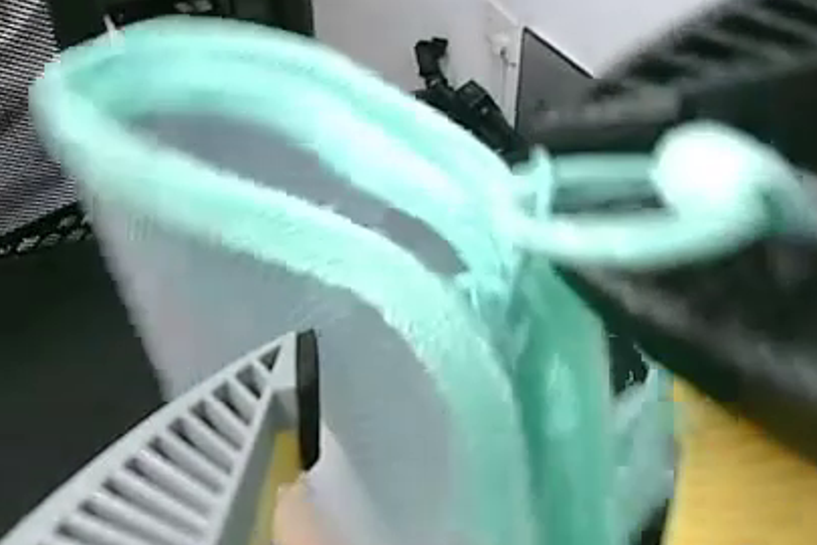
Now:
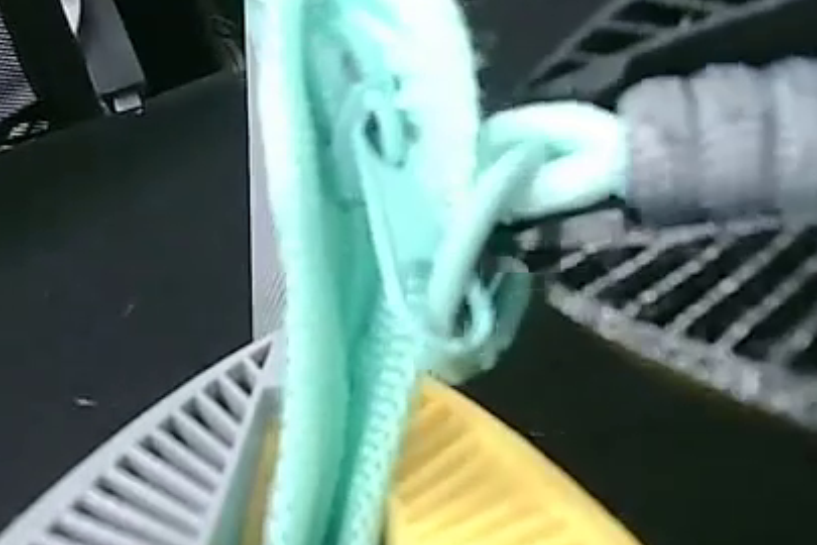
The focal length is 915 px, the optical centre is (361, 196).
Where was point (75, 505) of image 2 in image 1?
on the gripper
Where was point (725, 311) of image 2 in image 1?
on the gripper
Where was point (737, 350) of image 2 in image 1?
on the gripper
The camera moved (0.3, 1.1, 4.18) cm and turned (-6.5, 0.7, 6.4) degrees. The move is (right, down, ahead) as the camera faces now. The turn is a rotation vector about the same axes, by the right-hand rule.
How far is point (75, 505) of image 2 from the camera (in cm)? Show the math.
Same point in image 1: it moves with the camera, so can't triangulate
Depth ≈ 9.0 cm
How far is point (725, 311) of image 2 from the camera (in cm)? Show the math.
Same point in image 1: it moves with the camera, so can't triangulate
Depth ≈ 7.5 cm
